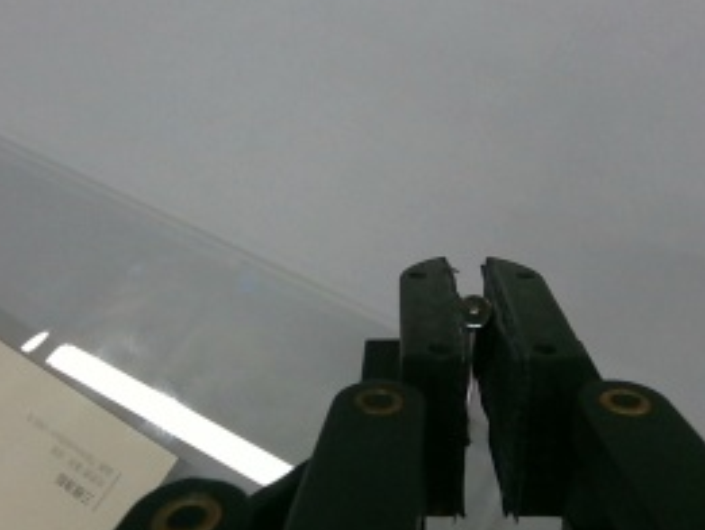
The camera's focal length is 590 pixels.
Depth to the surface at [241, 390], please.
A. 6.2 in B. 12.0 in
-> A
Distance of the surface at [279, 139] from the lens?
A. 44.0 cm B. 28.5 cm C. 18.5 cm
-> C
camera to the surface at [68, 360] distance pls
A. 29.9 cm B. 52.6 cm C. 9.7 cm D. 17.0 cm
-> D
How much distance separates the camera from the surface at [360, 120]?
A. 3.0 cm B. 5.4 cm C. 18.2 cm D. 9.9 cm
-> C
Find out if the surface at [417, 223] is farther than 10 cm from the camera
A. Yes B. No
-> A
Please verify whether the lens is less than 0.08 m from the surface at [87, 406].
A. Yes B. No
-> B
